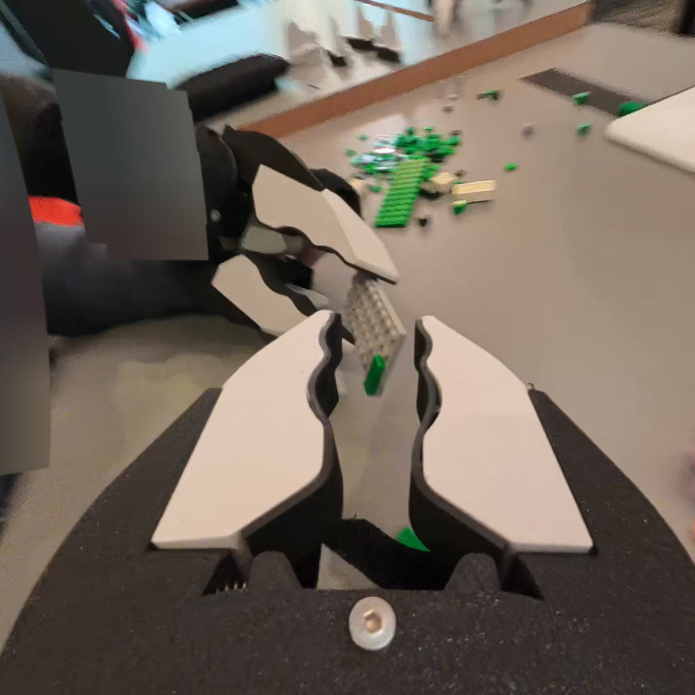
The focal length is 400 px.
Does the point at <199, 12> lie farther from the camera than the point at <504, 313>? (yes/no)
yes
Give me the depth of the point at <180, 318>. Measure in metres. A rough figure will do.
roughly 0.35 metres
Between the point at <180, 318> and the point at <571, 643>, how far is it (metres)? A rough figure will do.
roughly 0.36 metres
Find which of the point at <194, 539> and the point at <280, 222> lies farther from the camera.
the point at <280, 222>
